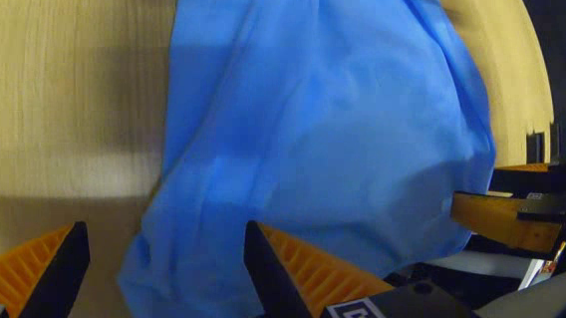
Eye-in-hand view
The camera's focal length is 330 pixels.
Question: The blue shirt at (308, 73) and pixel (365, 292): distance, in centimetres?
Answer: 15.5 centimetres

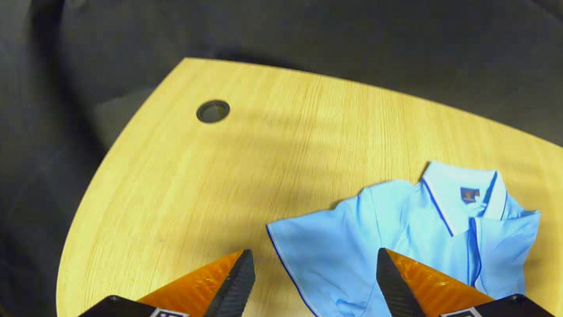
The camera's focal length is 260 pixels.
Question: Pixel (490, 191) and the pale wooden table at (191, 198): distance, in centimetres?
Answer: 47.2 centimetres

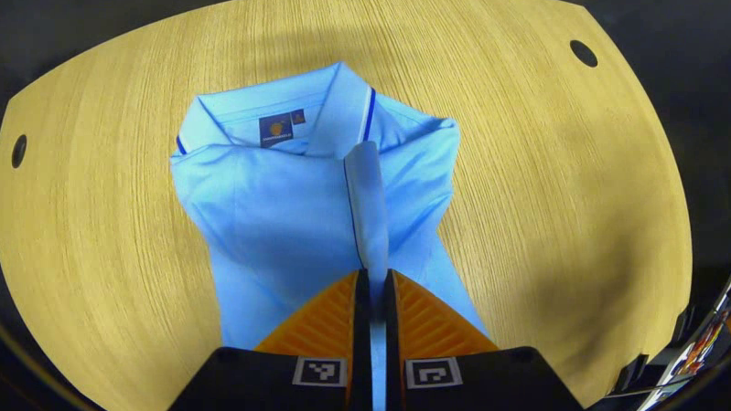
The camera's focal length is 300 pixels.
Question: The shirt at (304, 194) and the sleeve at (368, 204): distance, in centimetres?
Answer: 7.7 centimetres

